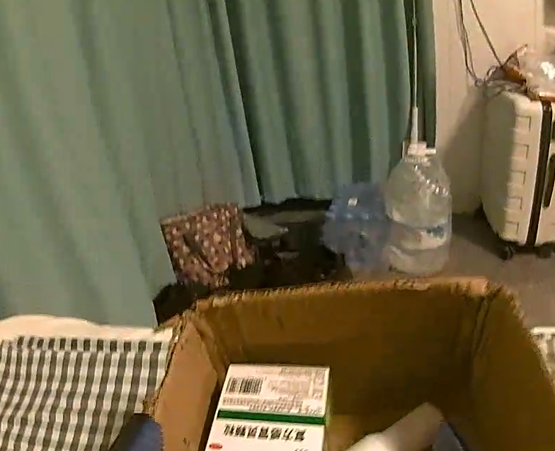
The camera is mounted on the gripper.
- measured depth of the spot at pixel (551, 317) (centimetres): 121.2
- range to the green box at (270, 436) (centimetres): 24.5
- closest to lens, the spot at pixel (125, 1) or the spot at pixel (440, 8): spot at pixel (125, 1)
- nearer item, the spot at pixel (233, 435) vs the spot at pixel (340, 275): spot at pixel (233, 435)
